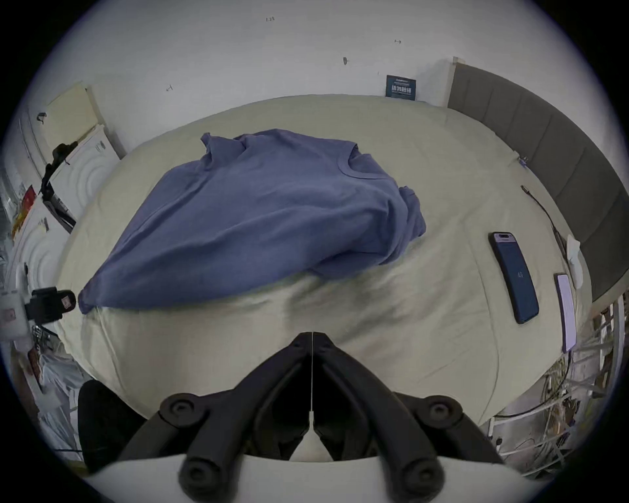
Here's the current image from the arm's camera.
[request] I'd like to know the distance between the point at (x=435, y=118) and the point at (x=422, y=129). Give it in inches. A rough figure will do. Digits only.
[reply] 8
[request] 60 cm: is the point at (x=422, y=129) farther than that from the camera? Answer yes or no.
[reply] no
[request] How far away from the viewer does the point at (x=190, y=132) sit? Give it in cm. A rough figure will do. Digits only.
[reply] 56
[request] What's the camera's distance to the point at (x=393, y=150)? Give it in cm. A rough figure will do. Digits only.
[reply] 32
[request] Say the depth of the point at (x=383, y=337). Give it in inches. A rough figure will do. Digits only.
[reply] 6
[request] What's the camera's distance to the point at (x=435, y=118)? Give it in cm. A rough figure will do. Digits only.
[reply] 46
